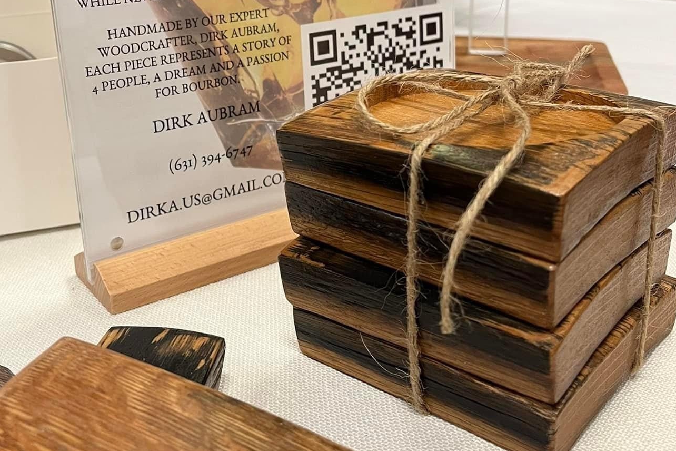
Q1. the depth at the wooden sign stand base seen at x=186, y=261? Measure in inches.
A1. 17.2 inches

